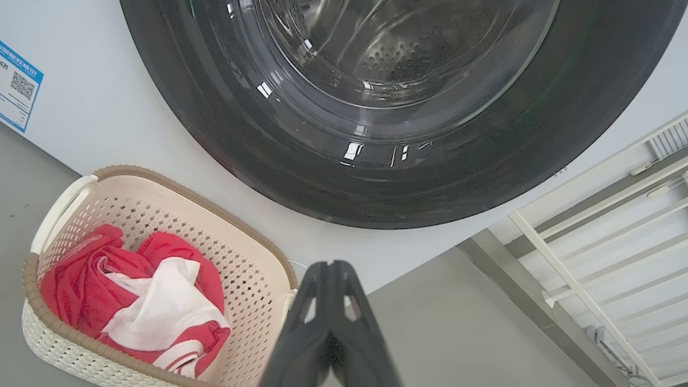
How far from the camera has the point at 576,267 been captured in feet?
5.342

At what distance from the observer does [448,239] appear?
50.6 cm

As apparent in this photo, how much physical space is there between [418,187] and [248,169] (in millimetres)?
206

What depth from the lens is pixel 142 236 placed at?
49.4 cm

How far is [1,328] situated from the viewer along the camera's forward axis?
0.353m

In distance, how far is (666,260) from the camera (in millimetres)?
1518

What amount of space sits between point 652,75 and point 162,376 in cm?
54.7

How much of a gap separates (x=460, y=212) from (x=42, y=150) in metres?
0.547

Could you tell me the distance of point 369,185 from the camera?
465 millimetres

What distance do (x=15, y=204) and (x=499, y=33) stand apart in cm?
58.6

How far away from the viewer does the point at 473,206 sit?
16.75 inches

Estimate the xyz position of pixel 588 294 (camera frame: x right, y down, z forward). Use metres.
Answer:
(1.103, 0.455, 1.653)

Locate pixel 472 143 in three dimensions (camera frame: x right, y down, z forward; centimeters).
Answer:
(14.6, -5.6, 43.7)

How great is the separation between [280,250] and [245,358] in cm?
16.3

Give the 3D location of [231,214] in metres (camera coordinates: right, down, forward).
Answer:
(-0.160, 0.030, 0.527)

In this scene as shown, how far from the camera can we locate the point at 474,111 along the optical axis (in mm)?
435

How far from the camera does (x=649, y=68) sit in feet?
1.136

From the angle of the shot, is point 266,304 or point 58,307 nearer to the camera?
point 58,307

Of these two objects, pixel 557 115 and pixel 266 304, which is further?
pixel 266 304

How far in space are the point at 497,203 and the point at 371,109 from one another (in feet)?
0.600
